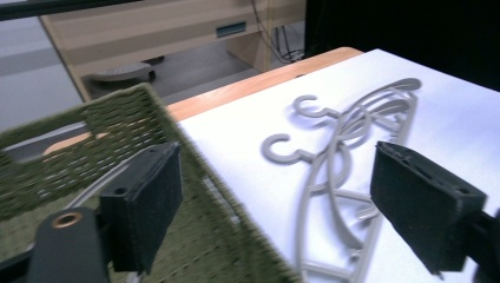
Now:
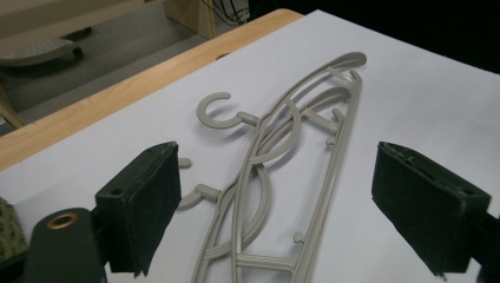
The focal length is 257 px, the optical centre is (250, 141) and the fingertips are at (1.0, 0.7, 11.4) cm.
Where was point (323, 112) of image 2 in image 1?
[387, 117]
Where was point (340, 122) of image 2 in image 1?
[401, 124]
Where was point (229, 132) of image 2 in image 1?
[315, 122]
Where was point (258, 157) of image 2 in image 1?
[342, 136]
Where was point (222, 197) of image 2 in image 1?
[316, 159]
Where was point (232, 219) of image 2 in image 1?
[327, 169]
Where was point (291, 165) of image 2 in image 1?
[364, 147]
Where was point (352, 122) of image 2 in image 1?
[410, 125]
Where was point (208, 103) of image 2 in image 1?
[301, 100]
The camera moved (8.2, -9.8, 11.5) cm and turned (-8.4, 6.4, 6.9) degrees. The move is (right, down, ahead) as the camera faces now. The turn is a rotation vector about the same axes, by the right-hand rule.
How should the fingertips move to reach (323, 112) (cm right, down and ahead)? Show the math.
In image 1: (387, 117)
Lens distortion: small
With the camera's turn undone = (387, 117) rotated by (8.4, -6.4, -6.9) degrees = (349, 66)
Shift in y = 66 - 112 = -46 px
Pixels from centre = 66 - 141 = -75 px
Depth = (focal length · move down - pixels from centre · move ahead) / shift = (257 · (-9.8) - (-75) · 11.5) / (-46) = (-2518.6 - (-862.5)) / (-46) = -1656.1 / (-46) = 36.0 cm
Right of the camera = (x - centre x) · depth / focal length = (323 - 250) · 36.0 / 257 = 10.2 cm
Down from the camera = (y - centre y) · depth / focal length = (112 - 141) · 36.0 / 257 = -4.1 cm
Offset = (right, down, depth) - fingertips = (10.2, -4.1, 36.0) - (1.0, 0.7, 11.4) = (9.2, -4.8, 24.6) cm
Would the fingertips close on that exact spot? no
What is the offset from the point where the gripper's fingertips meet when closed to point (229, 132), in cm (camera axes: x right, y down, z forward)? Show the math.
In image 1: (315, 122)
Lens distortion: small
With the camera's turn undone = (315, 122) rotated by (8.4, -6.4, -6.9) degrees = (281, 78)
Shift in y = 78 - 132 = -54 px
Pixels from centre = 78 - 141 = -63 px
Depth = (focal length · move down - pixels from centre · move ahead) / shift = (257 · (-9.8) - (-63) · 11.5) / (-54) = (-2518.6 - (-724.5)) / (-54) = -1794.1 / (-54) = 33.2 cm
Right of the camera = (x - centre x) · depth / focal length = (229 - 250) · 33.2 / 257 = -2.7 cm
Down from the camera = (y - centre y) · depth / focal length = (132 - 141) · 33.2 / 257 = -1.2 cm
Offset = (right, down, depth) - fingertips = (-2.7, -1.2, 33.2) - (1.0, 0.7, 11.4) = (-3.7, -1.9, 21.8) cm
Would the fingertips close on that exact spot? no
